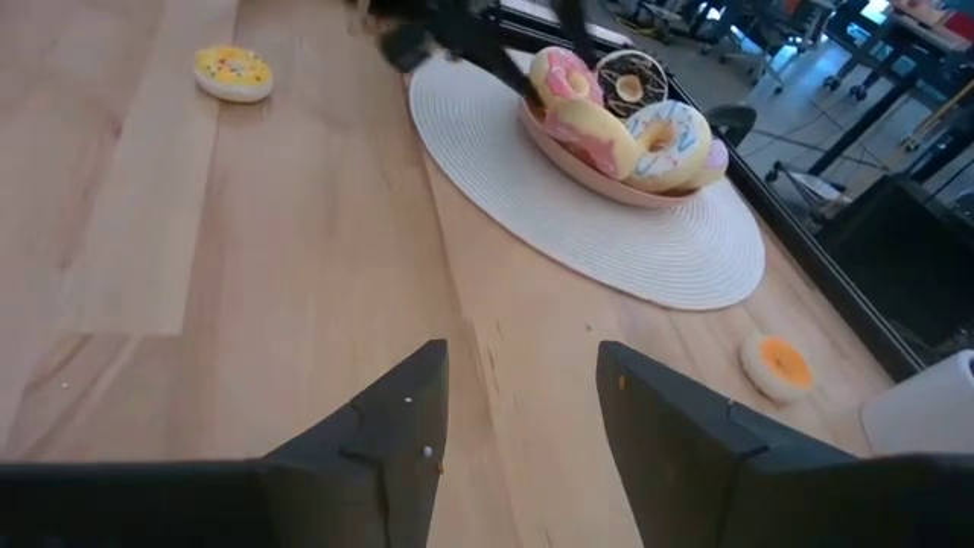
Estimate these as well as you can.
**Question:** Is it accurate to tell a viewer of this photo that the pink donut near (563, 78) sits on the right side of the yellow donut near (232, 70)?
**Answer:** yes

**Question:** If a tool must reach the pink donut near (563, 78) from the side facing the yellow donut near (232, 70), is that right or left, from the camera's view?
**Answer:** left

